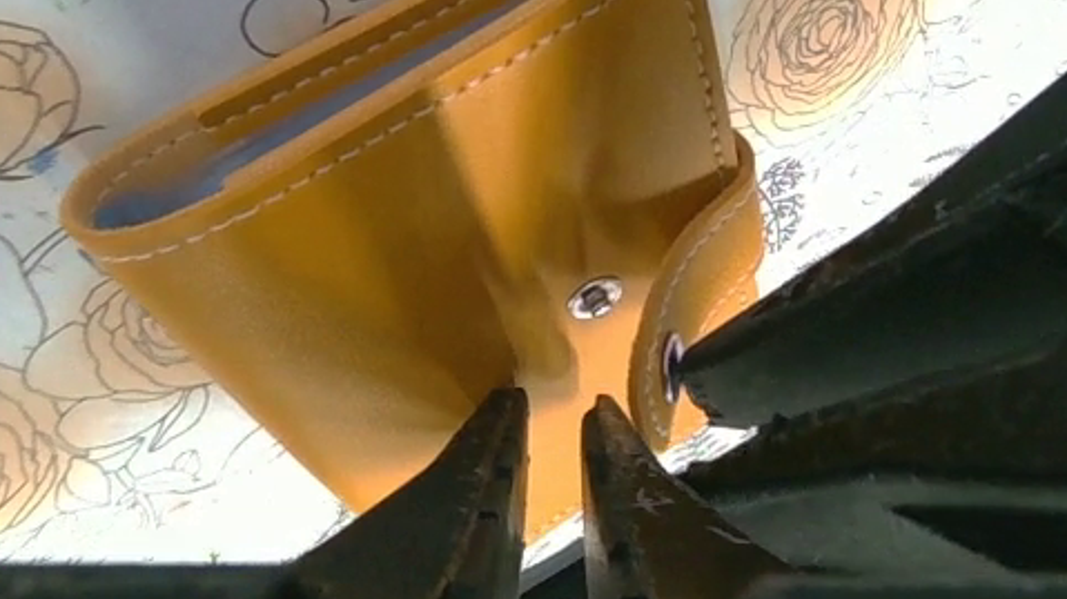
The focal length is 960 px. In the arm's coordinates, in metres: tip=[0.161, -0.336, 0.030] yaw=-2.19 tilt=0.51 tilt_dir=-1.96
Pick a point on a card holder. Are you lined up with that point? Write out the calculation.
Card holder: pixel (437, 219)
Where the gripper would land: (546, 405)
Gap right in the image ~ -0.014 m
Gap up in the image ~ 0.043 m
Image right, in the arm's axes = (cos(yaw), sin(yaw)) = (cos(-2.19), sin(-2.19)) = (-0.580, -0.814)
Image up, in the arm's axes = (-sin(yaw), cos(yaw)) = (0.814, -0.580)
Move = gap right * image right + gap up * image up = -0.014 * (-0.580, -0.814) + 0.043 * (0.814, -0.580) = (0.043, -0.014) m
Goal = tip + move = (0.161, -0.336) + (0.043, -0.014) = (0.204, -0.350) m
Length of the move = sqrt(0.043**2 + (-0.014)**2) = 0.045 m
Lined up (within 0.02 m)? 0.045 >= 0.02, so no
